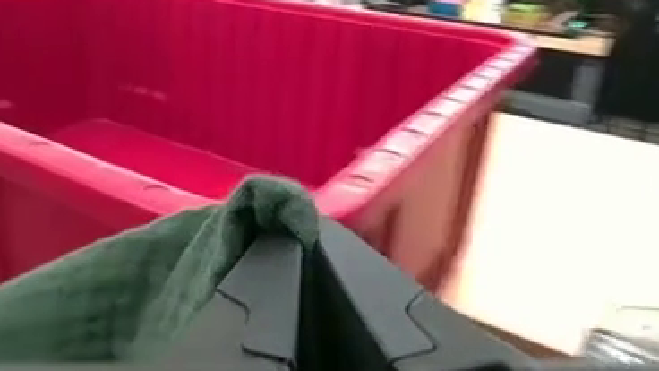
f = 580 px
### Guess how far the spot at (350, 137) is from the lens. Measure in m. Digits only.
0.611

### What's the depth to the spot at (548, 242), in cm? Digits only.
63.4

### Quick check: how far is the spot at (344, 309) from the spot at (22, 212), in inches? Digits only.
9.0

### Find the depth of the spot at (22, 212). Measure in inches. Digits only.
10.0

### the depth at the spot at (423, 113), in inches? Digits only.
11.9

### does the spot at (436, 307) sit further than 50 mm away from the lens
Yes.

